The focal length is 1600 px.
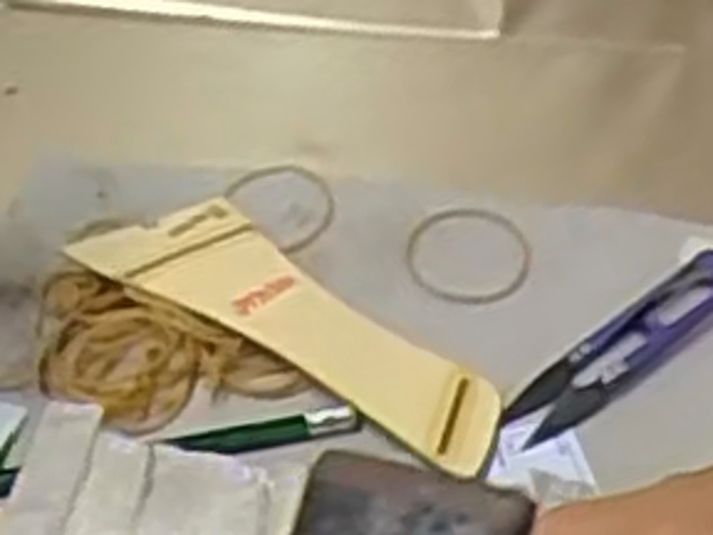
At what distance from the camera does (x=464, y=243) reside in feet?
1.844

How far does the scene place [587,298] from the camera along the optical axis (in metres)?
0.535

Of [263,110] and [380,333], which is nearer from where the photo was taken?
[380,333]

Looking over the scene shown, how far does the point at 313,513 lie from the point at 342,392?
1.198 feet

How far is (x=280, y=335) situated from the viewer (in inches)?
20.66

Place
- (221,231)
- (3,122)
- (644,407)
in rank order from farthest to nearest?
(3,122), (221,231), (644,407)

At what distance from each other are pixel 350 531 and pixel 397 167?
1.476ft

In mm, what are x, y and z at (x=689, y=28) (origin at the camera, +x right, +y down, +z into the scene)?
(133, -96, 653)

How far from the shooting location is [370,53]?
653mm

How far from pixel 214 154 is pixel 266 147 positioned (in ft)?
0.064

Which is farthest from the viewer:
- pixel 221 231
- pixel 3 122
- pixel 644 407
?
pixel 3 122

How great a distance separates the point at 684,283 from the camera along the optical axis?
538 mm

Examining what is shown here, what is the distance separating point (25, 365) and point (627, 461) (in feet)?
0.649

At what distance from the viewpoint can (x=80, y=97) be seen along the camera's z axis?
647 millimetres

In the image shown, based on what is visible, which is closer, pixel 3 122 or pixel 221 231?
pixel 221 231

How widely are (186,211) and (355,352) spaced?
9.0cm

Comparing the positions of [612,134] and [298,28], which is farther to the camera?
[298,28]

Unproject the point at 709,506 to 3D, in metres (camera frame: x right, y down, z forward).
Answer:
(0.043, 0.029, 0.197)

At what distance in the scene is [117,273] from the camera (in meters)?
0.543

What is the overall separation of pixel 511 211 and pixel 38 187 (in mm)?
173

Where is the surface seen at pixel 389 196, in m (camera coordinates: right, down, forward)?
(0.012, -0.025, 0.576)

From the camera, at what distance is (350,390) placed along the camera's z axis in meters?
0.511

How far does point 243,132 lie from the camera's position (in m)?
0.608
